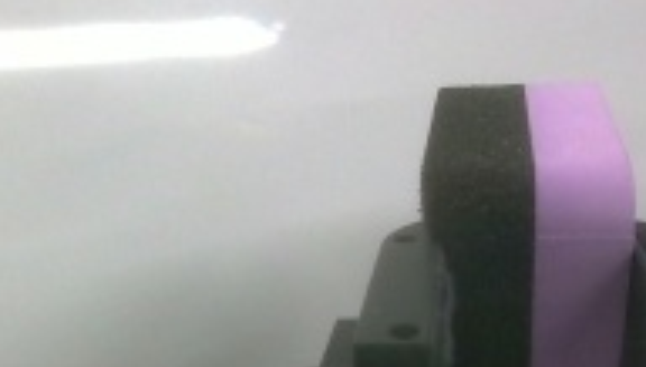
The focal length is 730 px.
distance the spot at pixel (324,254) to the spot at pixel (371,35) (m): 0.067
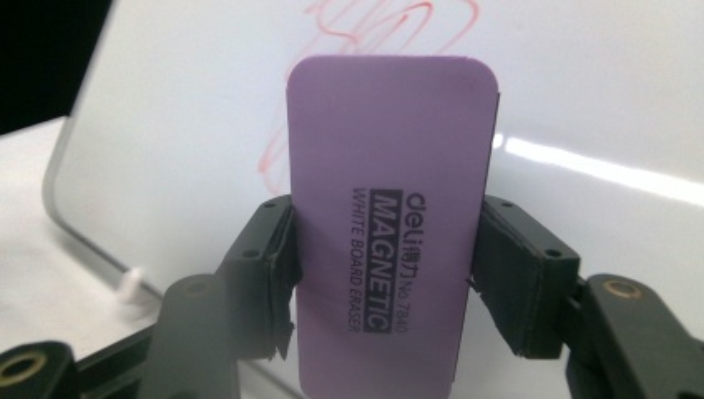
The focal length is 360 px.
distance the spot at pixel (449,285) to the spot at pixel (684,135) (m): 0.119
